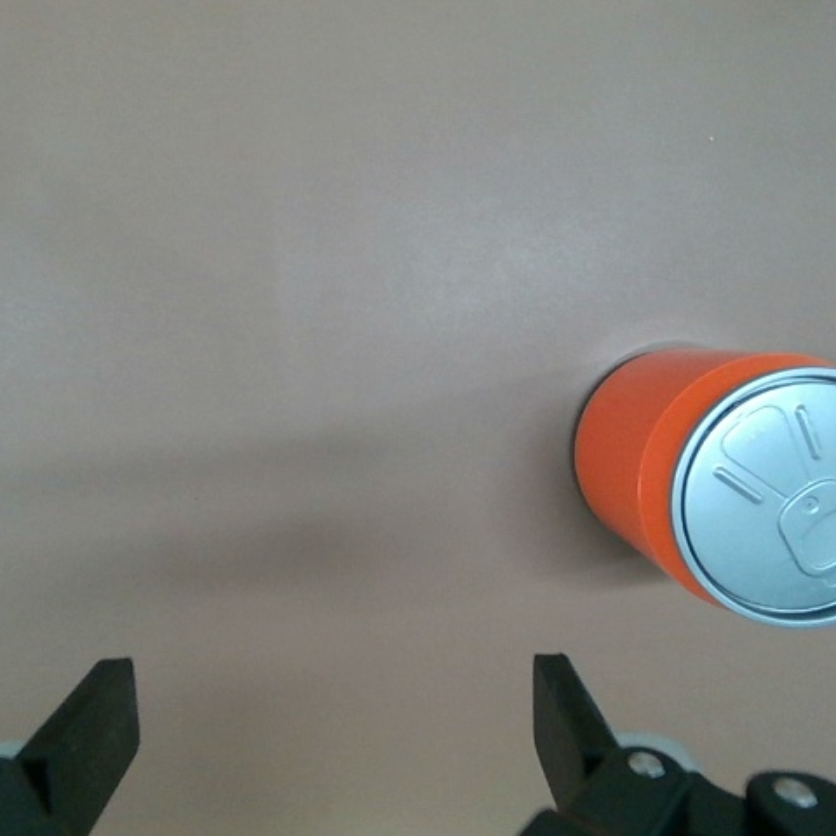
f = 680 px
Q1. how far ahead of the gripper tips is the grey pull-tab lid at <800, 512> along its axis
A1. 0.251 metres.

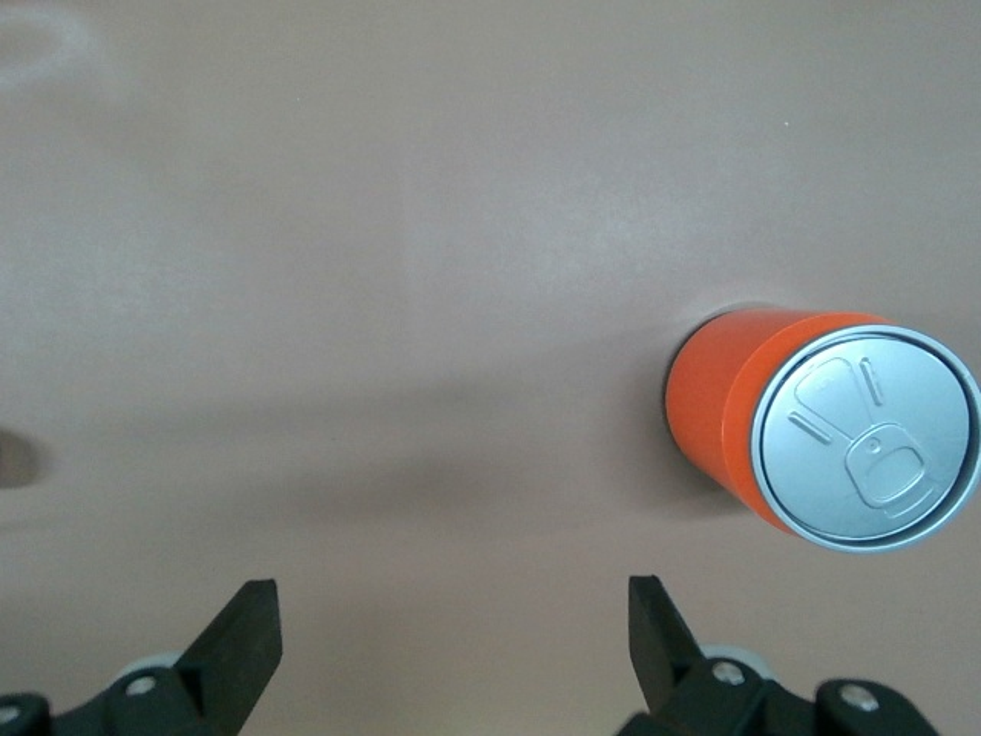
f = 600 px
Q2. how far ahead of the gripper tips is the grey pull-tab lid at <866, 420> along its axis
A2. 0.251 metres.

